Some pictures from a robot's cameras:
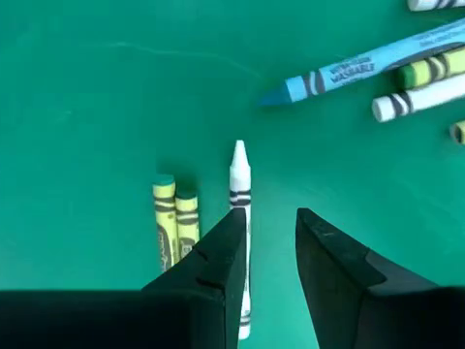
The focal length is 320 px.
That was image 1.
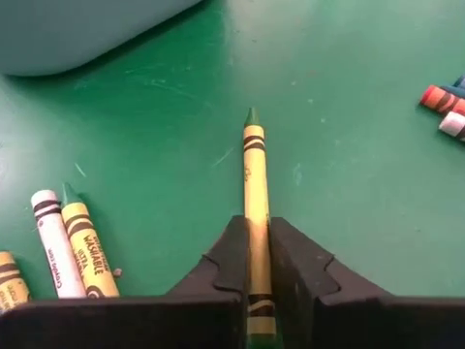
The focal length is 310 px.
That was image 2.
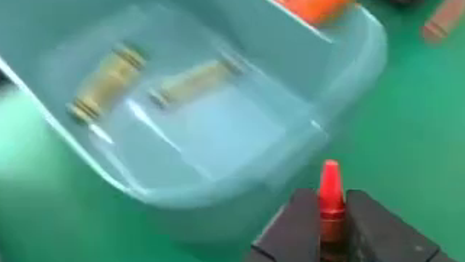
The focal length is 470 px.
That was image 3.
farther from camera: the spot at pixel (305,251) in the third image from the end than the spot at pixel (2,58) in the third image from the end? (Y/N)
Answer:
N.
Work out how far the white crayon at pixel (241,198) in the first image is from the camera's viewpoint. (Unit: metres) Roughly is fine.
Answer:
Roughly 0.13 m from the viewpoint.
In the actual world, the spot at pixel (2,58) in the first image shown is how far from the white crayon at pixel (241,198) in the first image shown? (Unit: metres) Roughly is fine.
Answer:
It comes to 0.11 m.
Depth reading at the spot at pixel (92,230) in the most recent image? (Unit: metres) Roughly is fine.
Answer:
It's roughly 0.35 m from the lens.
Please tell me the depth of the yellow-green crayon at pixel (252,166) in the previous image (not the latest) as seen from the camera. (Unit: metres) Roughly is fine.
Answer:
Roughly 0.12 m.
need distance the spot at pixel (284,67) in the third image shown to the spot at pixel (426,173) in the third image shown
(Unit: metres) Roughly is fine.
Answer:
Somewhere around 0.14 m.
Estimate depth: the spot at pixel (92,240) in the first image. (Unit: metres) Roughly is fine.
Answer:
Roughly 0.15 m.
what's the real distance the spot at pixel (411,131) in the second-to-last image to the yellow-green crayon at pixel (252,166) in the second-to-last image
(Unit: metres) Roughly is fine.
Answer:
0.07 m or so.
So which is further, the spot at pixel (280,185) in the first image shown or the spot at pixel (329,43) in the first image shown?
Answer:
It's the spot at pixel (280,185) in the first image shown.
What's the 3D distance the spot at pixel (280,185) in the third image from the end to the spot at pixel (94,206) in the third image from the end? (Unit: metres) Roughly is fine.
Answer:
Roughly 0.08 m in a straight line.
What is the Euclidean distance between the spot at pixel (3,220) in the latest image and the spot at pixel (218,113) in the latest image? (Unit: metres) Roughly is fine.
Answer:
Somewhere around 0.18 m.
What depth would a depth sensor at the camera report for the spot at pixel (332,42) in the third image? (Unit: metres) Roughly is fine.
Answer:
Approximately 0.32 m.
